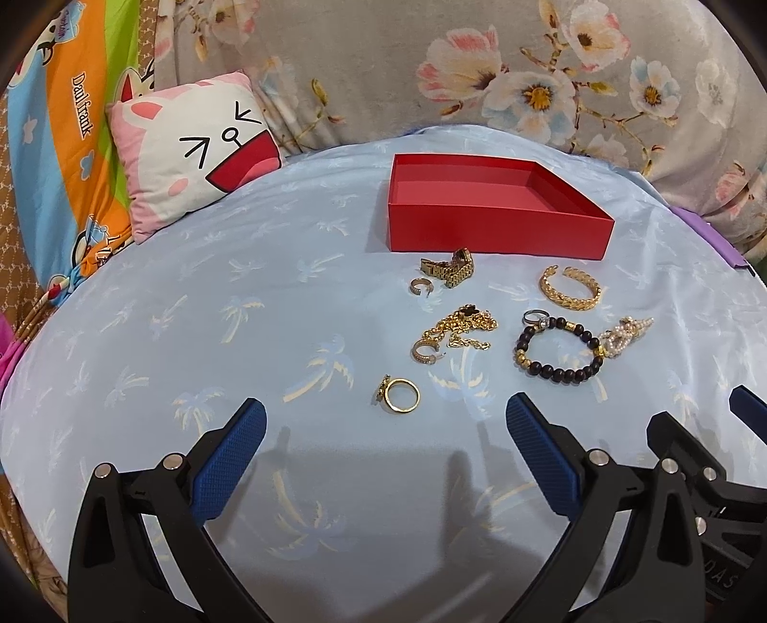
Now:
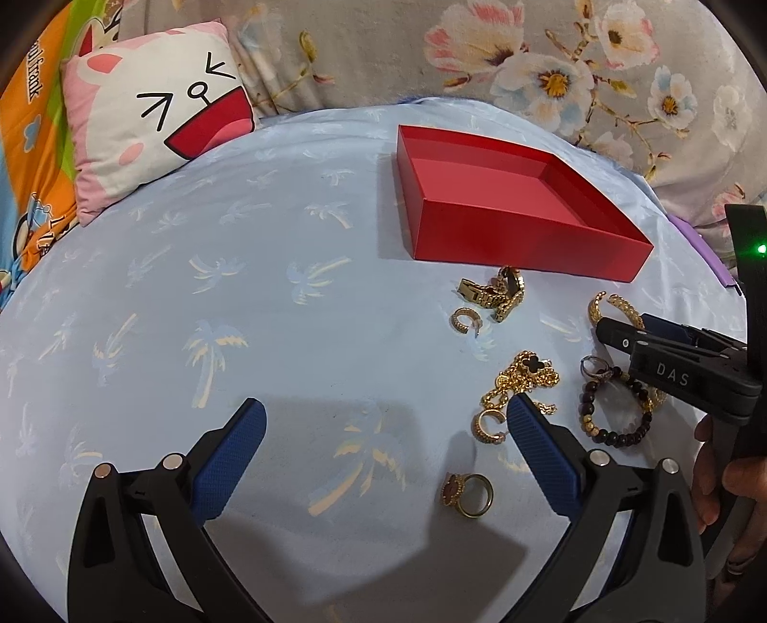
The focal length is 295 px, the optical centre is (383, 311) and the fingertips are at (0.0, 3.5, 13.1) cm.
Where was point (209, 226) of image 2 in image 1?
[243, 240]
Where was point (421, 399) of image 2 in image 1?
[374, 334]
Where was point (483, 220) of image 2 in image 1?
[445, 215]
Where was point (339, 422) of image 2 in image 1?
[314, 348]
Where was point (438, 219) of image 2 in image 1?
[404, 218]
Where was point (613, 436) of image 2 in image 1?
[548, 369]
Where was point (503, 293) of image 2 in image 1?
[454, 266]
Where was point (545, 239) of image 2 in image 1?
[504, 226]
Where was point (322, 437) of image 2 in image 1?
[300, 359]
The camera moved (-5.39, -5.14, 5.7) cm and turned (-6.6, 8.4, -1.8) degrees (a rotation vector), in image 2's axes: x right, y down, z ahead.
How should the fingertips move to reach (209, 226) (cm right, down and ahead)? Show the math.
Match in image 1: (243, 240)
Lens distortion: large, but it has little effect on this depth
With the camera's turn undone = (243, 240) rotated by (6.6, -8.4, 1.8) degrees = (182, 189)
Disparity in y = 189 - 226 = -37 px
Pixels from centre = 189 - 311 = -122 px
Depth = (focal length · move down - pixels from centre · move ahead) / disparity = (295 · (-5.14) - (-122) · 5.7) / (-37) = (-1516.3 - (-695.4)) / (-37) = -820.9 / (-37) = 22.2 cm
Right of the camera ≈ -15.5 cm
Down from the camera ≈ -7.6 cm
From the fingertips = (right, down, depth) - fingertips = (-15.5, -7.6, 22.2) - (0.0, 3.5, 13.1) = (-15.5, -11.1, 9.1) cm
If I closed now, would that point be between the fingertips? no
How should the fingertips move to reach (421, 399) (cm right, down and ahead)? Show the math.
Match in image 1: (374, 334)
Lens distortion: small
With the camera's turn undone = (374, 334) rotated by (6.6, -8.4, 1.8) degrees = (330, 299)
Disparity in y = 299 - 399 = -100 px
Pixels from centre = 299 - 311 = -12 px
Depth = (focal length · move down - pixels from centre · move ahead) / disparity = (295 · (-5.14) - (-12) · 5.7) / (-100) = (-1516.3 - (-68.4)) / (-100) = -1447.9 / (-100) = 14.5 cm
Right of the camera ≈ 1.9 cm
Down from the camera ≈ 4.5 cm
From the fingertips = (right, down, depth) - fingertips = (1.9, 4.5, 14.5) - (0.0, 3.5, 13.1) = (1.9, 1.0, 1.4) cm
If I closed now, would that point be between the fingertips? maybe
